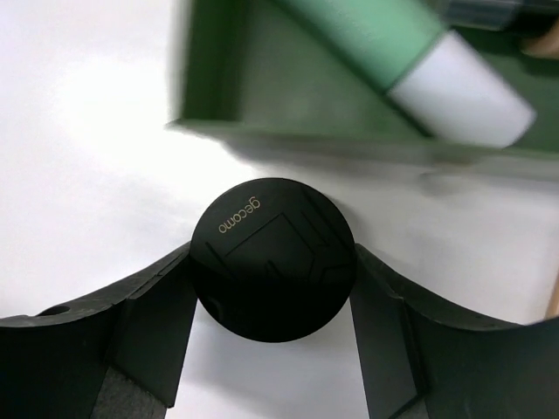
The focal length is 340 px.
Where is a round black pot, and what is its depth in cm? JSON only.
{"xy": [272, 258], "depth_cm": 12.0}
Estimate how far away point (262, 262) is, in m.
0.120
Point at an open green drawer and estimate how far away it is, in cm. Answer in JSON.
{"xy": [263, 87], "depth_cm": 15.1}
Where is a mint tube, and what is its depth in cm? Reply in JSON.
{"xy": [367, 26], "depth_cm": 12.2}
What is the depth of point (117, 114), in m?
0.152
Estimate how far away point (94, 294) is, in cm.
8.8
